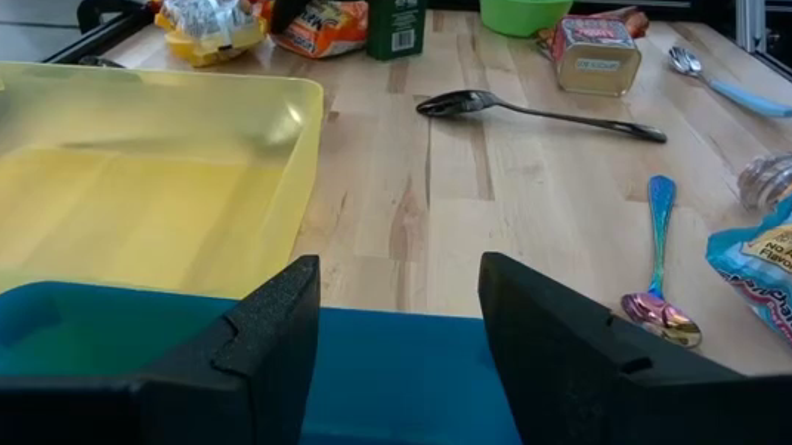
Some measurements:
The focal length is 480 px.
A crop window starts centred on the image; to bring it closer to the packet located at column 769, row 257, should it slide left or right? Right
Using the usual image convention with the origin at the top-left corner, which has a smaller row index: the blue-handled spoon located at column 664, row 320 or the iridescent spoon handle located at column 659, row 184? The iridescent spoon handle
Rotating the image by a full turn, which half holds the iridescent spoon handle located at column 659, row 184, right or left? Right
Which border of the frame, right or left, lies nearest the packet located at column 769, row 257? Right
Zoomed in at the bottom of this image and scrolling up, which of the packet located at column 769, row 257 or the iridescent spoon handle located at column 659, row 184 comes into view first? The packet
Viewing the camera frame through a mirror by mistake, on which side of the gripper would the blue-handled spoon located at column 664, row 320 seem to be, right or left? Left
